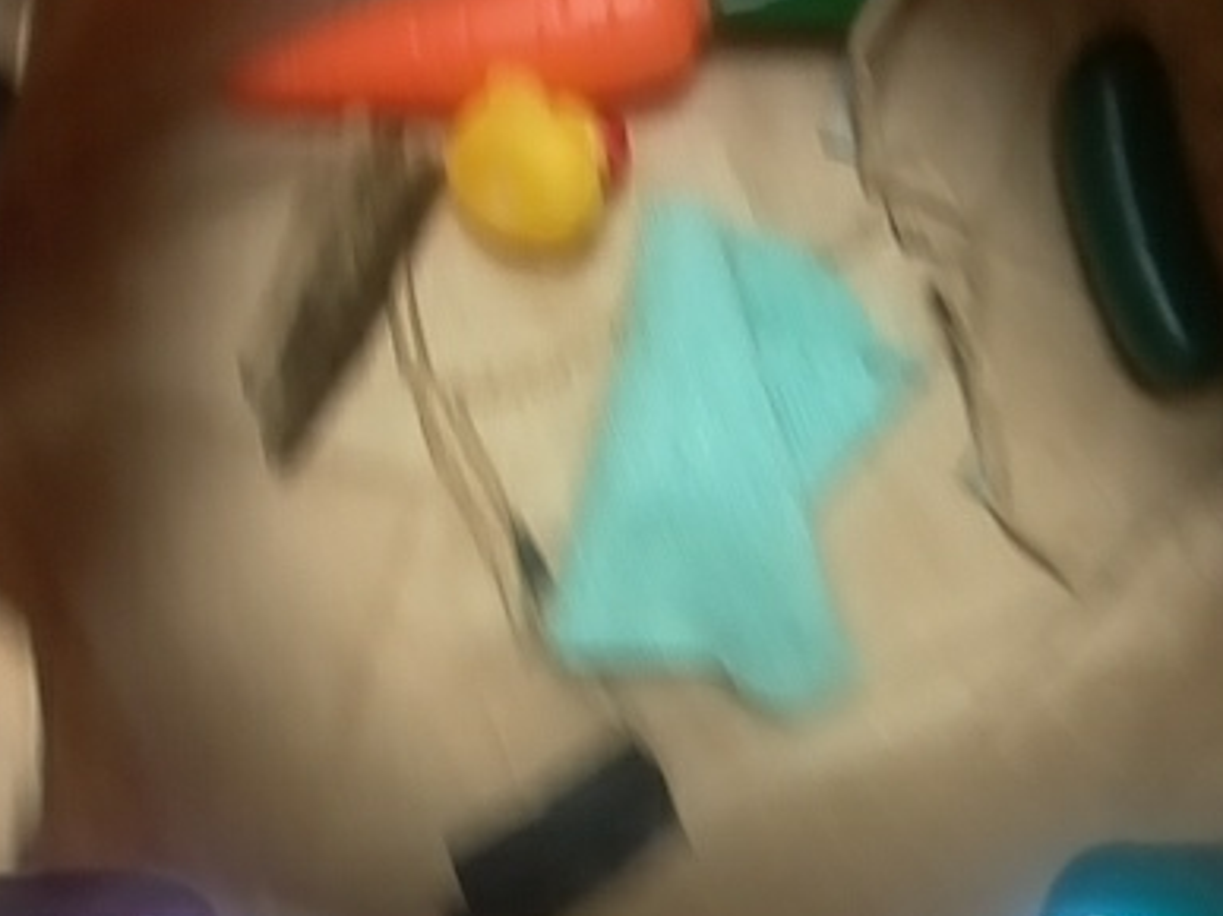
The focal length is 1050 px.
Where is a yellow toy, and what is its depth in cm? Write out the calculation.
Location: (529, 156)
Endpoints: (449, 139), (605, 191)
Span in the image = √((605 − 449)² + (191 − 139)²) = 164 px
Real span ≈ 3.2 cm
Distance from the camera = focal length × real span / span in the image = 1050 × 3.2 / 164 = 20.5 cm
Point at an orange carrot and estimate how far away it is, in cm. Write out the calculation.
Location: (602, 20)
Endpoints: (235, 94), (706, 0)
Span in the image = √((706 − 235)² + (94 − 0)²) = 480 px
Real span ≈ 9.4 cm
Distance from the camera = focal length × real span / span in the image = 1050 × 9.4 / 480 = 20.6 cm
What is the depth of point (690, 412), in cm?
19.7
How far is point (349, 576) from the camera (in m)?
0.213
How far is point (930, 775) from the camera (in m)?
0.220
